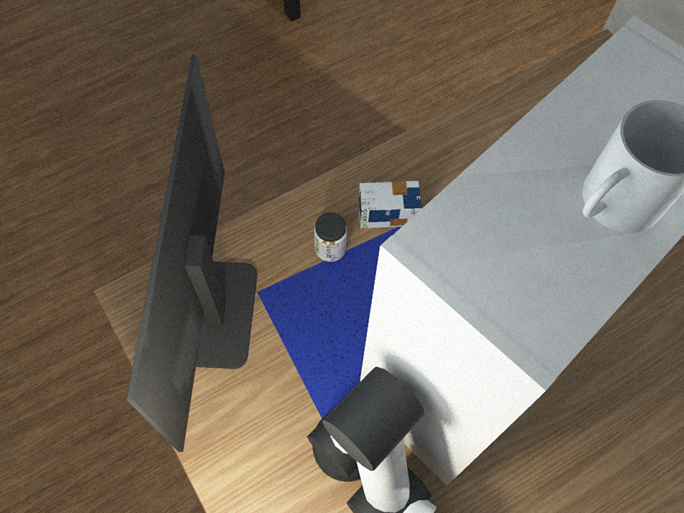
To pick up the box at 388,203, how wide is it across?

About 0.13 m.

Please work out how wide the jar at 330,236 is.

About 0.06 m.

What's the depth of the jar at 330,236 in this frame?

About 1.35 m.

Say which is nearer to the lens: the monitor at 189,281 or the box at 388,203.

The monitor.

